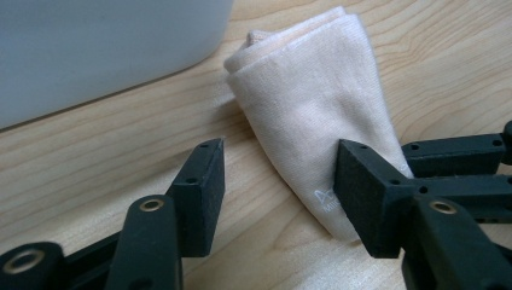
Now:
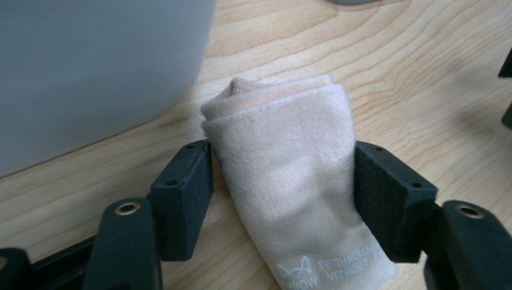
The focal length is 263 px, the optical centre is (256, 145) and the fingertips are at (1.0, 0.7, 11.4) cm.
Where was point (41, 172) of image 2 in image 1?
[94, 109]
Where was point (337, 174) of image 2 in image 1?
[363, 102]
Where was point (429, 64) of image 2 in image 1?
[444, 29]
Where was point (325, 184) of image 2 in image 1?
[352, 113]
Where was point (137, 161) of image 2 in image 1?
[173, 104]
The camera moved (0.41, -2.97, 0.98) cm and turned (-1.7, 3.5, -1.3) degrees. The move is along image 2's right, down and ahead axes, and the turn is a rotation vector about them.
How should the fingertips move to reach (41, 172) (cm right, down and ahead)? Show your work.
Same point in image 1: (94, 109)
Lens distortion: small
Without the rotation = (94, 109) rotated by (1.7, -3.5, 1.3) degrees = (71, 95)
Disparity in y = 95 - 172 = -77 px
Pixels from centre = 95 - 145 = -50 px
Depth = (focal length * move down - pixels from centre * move ahead) / disparity = (263 * (-2.97) - (-50) * 0.98) / (-77) = (-781.11 - (-49)) / (-77) = -732.11 / (-77) = 9.5 cm
Right of the camera = (x - centre x) * depth / focal length = (41 - 256) * 9.5 / 263 = -7.8 cm
Down from the camera = (y - centre y) * depth / focal length = (172 - 145) * 9.5 / 263 = 1.0 cm
From the fingertips = (right, down, depth) - fingertips = (-7.8, 1.0, 9.5) - (1.0, 0.7, 11.4) = (-8.8, 0.3, -1.9) cm
Between the fingers? no
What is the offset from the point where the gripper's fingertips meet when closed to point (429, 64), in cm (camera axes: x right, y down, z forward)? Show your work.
Same point in image 1: (444, 29)
Lens distortion: small
Without the rotation = (444, 29) rotated by (1.7, -3.5, 1.3) degrees = (425, 29)
Disparity in y = 29 - 64 = -35 px
Pixels from centre = 29 - 145 = -116 px
Depth = (focal length * move down - pixels from centre * move ahead) / disparity = (263 * (-2.97) - (-116) * 0.98) / (-35) = (-781.11 - (-113.68)) / (-35) = -667.43 / (-35) = 19.1 cm
Right of the camera = (x - centre x) * depth / focal length = (429 - 256) * 19.1 / 263 = 12.6 cm
Down from the camera = (y - centre y) * depth / focal length = (64 - 145) * 19.1 / 263 = -5.9 cm
From the fingertips = (right, down, depth) - fingertips = (12.6, -5.9, 19.1) - (1.0, 0.7, 11.4) = (11.6, -6.6, 7.7) cm
Between the fingers? no
